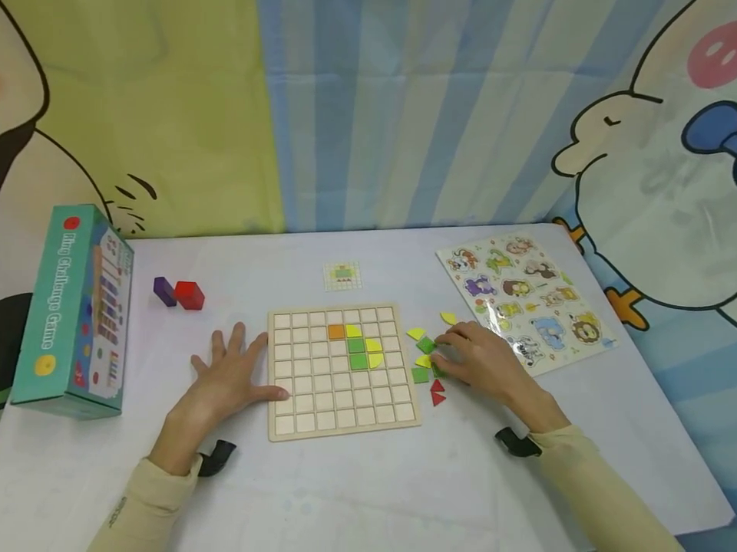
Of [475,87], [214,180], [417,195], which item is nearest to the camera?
[475,87]

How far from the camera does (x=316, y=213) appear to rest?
2.234 ft

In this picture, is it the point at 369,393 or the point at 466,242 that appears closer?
the point at 369,393

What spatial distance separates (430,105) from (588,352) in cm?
52.4

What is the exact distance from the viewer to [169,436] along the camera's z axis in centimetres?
38.3

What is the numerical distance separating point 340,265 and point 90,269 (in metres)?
0.384

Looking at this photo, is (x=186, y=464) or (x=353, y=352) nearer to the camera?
(x=186, y=464)

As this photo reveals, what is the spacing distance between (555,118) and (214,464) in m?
0.736

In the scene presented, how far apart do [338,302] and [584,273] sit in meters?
0.499

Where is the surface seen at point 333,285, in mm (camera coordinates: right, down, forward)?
(-65, 18, 652)

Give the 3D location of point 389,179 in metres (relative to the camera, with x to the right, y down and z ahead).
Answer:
(0.036, -0.190, 0.641)

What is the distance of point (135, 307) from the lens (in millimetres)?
578

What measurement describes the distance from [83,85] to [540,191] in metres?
0.754

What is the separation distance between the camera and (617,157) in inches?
26.50

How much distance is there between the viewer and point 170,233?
66.6 cm

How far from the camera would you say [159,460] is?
0.372m

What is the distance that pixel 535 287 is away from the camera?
0.706m

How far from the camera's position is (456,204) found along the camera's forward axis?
2.364ft

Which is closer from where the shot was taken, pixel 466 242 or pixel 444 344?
pixel 444 344

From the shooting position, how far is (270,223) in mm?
692

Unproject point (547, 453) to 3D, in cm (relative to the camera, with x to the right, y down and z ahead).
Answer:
(22.0, 24.4, 45.5)

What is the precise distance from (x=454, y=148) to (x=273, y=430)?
0.568 meters

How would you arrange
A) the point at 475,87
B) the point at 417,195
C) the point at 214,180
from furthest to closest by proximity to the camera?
1. the point at 417,195
2. the point at 214,180
3. the point at 475,87
